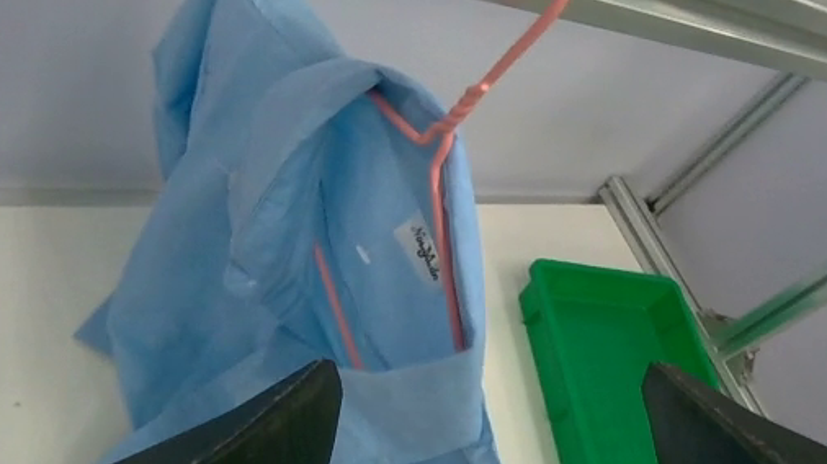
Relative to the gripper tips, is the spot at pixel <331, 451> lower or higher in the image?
lower

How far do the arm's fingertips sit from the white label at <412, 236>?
12.4 centimetres

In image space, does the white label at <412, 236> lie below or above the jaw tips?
above

